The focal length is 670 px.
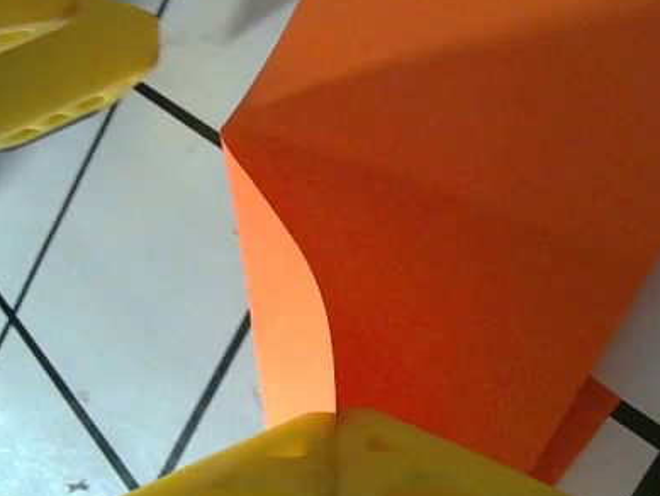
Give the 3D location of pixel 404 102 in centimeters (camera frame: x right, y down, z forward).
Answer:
(1.8, -3.4, 15.6)

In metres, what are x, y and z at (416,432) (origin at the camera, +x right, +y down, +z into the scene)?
(0.011, 0.022, 0.084)

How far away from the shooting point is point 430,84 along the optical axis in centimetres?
15.4

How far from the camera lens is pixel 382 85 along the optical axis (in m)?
0.16

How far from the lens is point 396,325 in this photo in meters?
0.14

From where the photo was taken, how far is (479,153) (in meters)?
0.14

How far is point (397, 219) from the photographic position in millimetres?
150

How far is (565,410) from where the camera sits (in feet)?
0.43

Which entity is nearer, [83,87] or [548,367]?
[548,367]

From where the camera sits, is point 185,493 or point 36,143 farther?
point 36,143

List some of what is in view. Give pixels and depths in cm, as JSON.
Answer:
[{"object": "sheet", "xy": [542, 126], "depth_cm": 14.0}]

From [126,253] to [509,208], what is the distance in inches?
5.17

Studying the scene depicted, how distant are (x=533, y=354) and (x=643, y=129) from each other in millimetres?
49

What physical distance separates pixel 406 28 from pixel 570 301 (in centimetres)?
7.5

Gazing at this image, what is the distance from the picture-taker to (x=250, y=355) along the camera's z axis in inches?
7.22

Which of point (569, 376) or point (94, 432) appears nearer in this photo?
point (569, 376)

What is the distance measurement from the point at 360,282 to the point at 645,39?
0.251 ft

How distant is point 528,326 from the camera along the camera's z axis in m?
0.14
